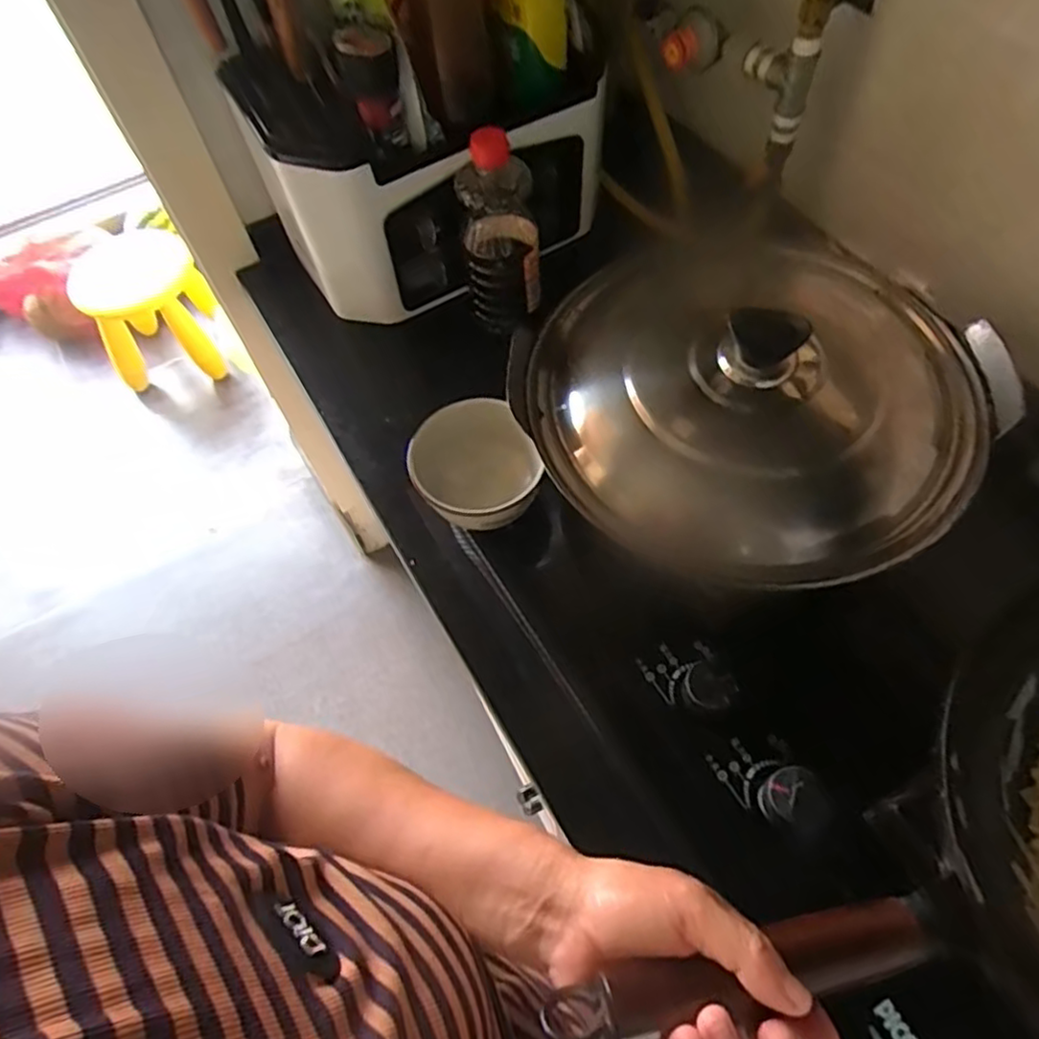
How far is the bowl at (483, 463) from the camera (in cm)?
63.0
